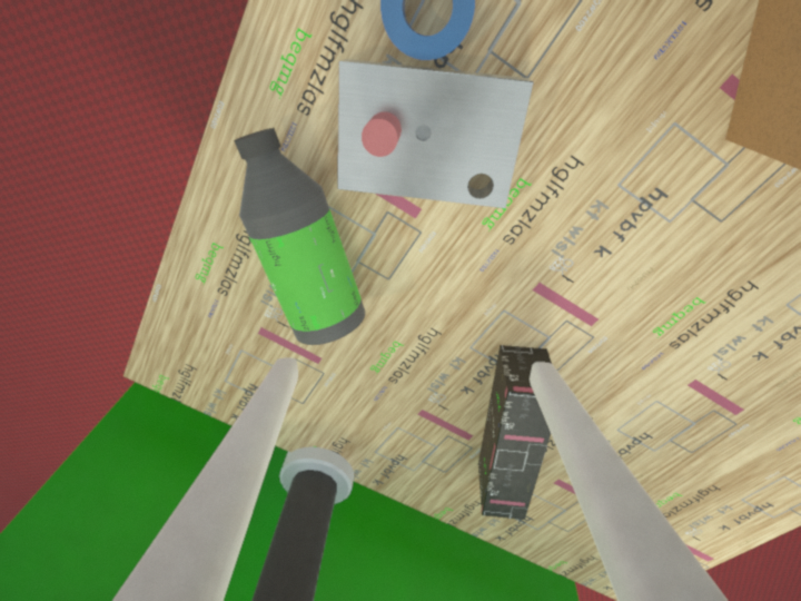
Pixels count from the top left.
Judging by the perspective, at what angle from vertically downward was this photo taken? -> 32 degrees
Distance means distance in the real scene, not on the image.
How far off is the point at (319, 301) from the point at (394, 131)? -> 0.139 meters
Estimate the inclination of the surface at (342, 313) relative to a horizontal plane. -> 45 degrees
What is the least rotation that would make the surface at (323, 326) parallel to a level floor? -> 13 degrees
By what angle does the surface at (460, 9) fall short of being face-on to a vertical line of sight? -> 0 degrees
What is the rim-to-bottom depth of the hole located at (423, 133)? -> 0.005 meters
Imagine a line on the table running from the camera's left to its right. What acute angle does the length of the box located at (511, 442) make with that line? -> 88 degrees
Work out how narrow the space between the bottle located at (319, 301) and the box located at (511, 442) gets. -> 0.135 meters
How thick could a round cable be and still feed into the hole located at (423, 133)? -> 0.011 meters
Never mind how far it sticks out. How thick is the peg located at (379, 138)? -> 0.024 meters
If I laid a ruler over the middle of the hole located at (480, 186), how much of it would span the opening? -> 0.019 meters
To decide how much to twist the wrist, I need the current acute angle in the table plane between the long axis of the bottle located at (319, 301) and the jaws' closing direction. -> 74 degrees
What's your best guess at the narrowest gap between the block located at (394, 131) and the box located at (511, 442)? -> 0.147 meters
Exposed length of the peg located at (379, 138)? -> 0.029 meters
